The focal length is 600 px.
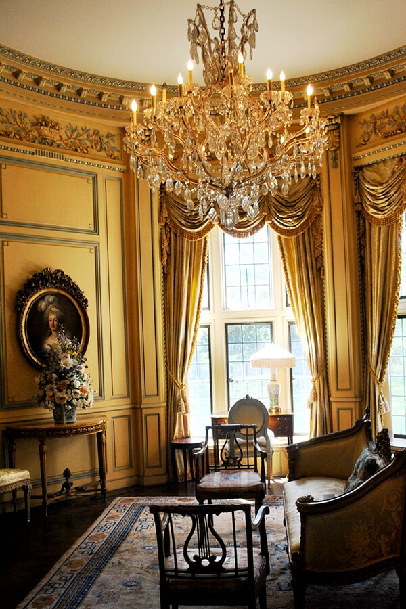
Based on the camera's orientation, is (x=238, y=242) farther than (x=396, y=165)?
Yes

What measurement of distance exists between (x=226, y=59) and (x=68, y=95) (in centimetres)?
282

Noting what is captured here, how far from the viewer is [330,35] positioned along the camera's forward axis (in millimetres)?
5414

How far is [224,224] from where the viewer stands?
419 centimetres

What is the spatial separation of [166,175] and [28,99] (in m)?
2.61

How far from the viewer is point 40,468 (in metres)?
5.93

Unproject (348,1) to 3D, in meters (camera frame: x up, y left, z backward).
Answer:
(2.44, -1.17, -4.86)

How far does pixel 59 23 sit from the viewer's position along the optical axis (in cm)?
502

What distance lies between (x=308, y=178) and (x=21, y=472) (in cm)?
426

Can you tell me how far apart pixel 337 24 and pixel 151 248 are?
2961 millimetres

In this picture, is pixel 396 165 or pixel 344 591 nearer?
pixel 344 591

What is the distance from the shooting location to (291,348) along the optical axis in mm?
7148

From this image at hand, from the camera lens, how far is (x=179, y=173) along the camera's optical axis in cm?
423

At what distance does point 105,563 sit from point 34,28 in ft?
14.1

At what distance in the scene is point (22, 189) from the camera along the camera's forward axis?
6.05 m

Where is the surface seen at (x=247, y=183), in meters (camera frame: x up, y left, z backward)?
(0.84, -0.31, -4.18)

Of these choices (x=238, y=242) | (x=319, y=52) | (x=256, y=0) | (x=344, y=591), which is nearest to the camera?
(x=344, y=591)

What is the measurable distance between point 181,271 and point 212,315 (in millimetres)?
753

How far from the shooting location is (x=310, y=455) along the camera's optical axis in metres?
4.86

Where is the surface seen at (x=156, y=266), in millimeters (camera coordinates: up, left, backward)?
(424, 524, -6816)

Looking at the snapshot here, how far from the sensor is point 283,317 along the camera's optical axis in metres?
7.16

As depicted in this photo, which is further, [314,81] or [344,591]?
[314,81]

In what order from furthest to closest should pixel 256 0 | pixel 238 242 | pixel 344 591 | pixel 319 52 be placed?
1. pixel 238 242
2. pixel 319 52
3. pixel 256 0
4. pixel 344 591
